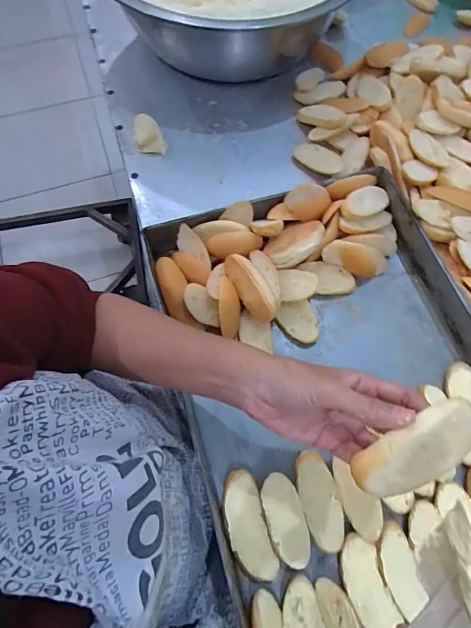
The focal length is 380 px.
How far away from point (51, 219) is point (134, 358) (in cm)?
98.3

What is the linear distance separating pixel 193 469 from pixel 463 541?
309 millimetres

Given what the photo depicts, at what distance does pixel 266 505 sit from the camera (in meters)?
0.420

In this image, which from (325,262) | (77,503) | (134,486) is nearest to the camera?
(77,503)

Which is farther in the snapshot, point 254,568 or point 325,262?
point 325,262

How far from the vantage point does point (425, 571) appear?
0.224 m

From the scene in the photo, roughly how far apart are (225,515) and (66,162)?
1.639 metres

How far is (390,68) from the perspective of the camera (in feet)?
2.045

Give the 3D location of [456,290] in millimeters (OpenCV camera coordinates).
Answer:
(278, -30, 459)

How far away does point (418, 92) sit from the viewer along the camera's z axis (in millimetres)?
584

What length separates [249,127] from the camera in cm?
62.2

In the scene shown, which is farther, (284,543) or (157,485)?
(284,543)

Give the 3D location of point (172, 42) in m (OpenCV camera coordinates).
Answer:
(-0.101, -0.440, 0.584)

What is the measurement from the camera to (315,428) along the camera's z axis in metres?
0.314

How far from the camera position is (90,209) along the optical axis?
3.695ft

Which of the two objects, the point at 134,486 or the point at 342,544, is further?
the point at 342,544

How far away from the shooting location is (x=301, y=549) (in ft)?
1.337

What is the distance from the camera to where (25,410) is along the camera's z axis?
221mm

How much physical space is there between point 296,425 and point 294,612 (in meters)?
0.223

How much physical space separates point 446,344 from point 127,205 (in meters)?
0.933

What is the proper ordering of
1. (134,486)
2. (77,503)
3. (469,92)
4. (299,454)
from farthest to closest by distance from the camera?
(469,92)
(299,454)
(134,486)
(77,503)

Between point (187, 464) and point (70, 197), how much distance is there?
117.5cm

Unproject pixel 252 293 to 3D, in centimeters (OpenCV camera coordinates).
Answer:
(2.2, -2.7, 47.5)
